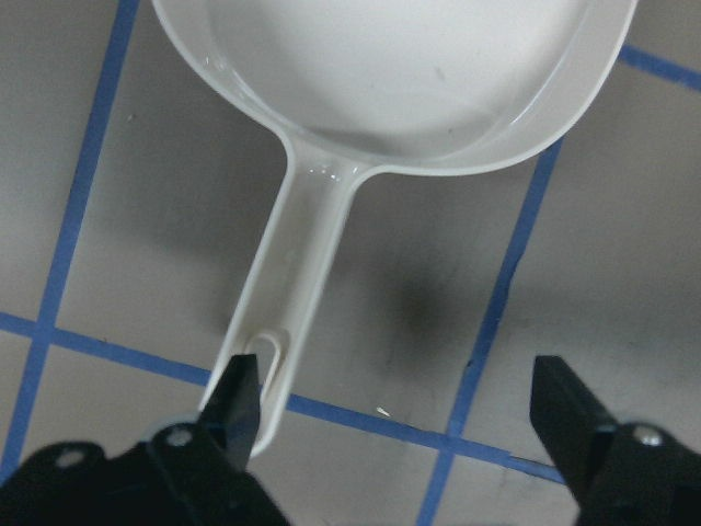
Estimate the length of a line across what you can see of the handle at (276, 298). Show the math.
Physical size ≈ 3.1 cm
Endpoints: (244, 286), (314, 312)
Size in pixels = √((314 − 244)² + (312 − 286)²) = 75 px
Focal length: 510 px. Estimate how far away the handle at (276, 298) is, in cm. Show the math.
Depth = focal length × physical size ÷ size in pixels = 510 × 3.1 ÷ 75 = 21.1 cm
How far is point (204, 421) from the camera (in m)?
0.109
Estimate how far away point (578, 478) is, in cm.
11.8
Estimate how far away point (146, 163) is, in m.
0.242
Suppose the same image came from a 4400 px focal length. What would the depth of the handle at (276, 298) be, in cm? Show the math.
Depth = focal length × physical size ÷ size in pixels = 4400 × 3.1 ÷ 75 = 181.9 cm
